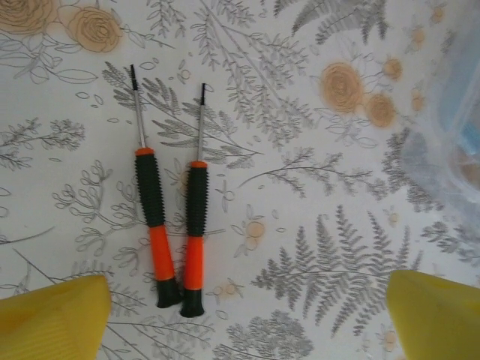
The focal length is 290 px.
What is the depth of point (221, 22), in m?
0.197
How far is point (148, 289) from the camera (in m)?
0.180
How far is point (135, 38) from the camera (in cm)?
17.9
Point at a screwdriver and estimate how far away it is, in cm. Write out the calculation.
Pixel: (148, 184)
Edge pixels: (130, 66), (169, 305)
Size in pixels = sqrt((169 - 130)**2 + (305 - 66)**2) = 242 px
Actual size ~ 14.5 cm
Depth = focal length * actual size / size in pixels = 290 * 14.5 / 242 = 17.4 cm
